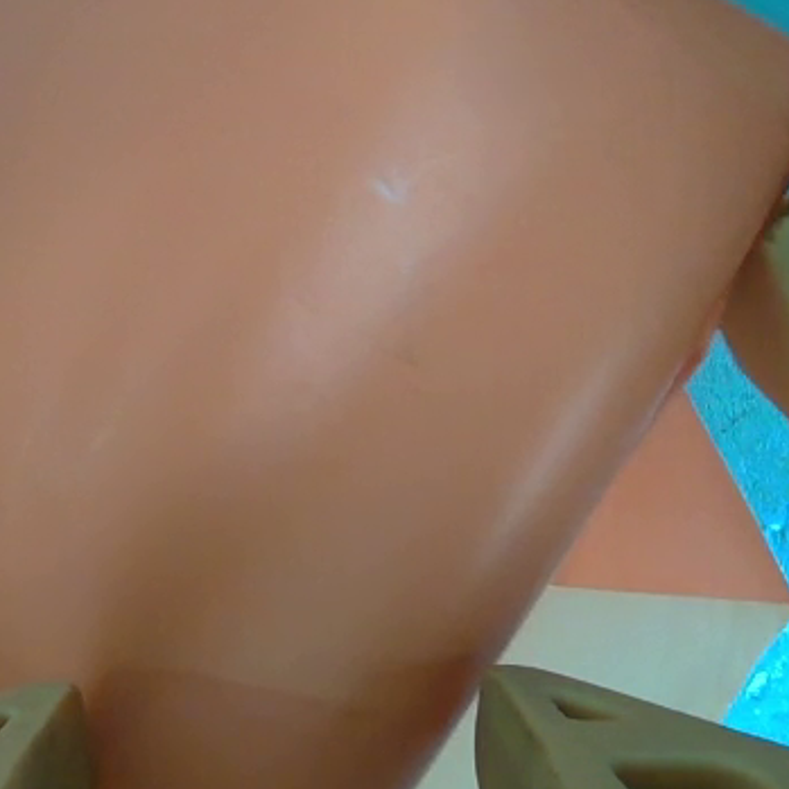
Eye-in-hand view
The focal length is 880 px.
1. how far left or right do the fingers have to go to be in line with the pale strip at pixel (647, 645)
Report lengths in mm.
right by 67 mm
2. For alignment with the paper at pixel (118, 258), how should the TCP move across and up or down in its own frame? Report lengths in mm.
left by 16 mm; up by 45 mm
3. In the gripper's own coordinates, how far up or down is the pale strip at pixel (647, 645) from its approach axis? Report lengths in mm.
down by 38 mm
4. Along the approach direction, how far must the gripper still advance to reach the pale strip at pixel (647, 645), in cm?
5.2 cm
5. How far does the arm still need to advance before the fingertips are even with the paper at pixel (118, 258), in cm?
1.6 cm
